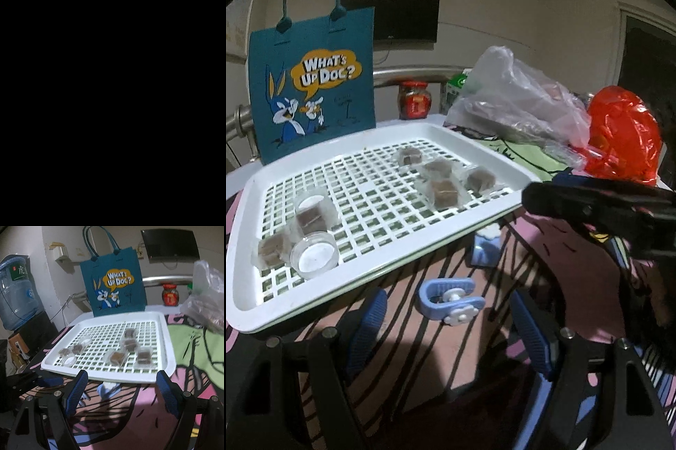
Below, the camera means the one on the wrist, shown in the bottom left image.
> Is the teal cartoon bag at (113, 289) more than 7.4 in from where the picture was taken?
yep
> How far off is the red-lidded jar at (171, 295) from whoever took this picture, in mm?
~410 mm
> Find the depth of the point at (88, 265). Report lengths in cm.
~41.9 cm
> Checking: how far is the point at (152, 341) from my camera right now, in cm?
~24.6 cm
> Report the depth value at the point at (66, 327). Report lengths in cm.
~52.3 cm
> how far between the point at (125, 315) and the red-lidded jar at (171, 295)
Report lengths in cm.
~25.1 cm
